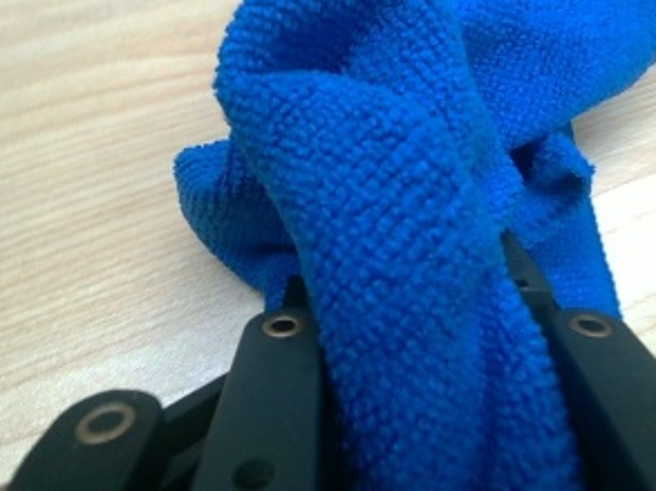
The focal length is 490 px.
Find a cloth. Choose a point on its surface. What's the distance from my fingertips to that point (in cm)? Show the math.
Where the fingertips would meet: pixel (400, 254), depth ≈ 11.4 cm
Cloth: pixel (410, 232), depth ≈ 6.7 cm
Forward = object depth - fingertip depth = 6.7 - 11.4 = -4.7 cm
Right of the fingertips ≈ -0.2 cm
Down from the fingertips ≈ -0.6 cm
Total distance = √(forward² + right² + down²) = √((-4.7)² + (-0.2)² + (-0.6)²) = 4.7 cm
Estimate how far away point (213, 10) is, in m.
0.174
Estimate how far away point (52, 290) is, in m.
0.129
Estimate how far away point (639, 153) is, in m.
0.146
